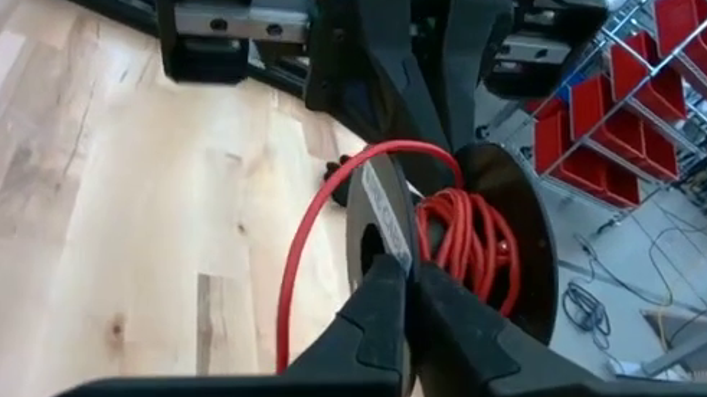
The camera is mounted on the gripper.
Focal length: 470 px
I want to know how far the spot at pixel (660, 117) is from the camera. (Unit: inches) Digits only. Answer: 112.3
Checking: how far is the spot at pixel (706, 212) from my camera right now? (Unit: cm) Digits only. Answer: 475.2
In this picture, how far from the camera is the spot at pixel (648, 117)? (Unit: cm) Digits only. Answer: 282.6
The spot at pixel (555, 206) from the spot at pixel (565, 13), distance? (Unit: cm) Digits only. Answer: 354.5
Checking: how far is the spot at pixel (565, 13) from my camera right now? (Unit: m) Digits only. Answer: 0.200
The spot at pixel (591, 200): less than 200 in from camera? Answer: yep
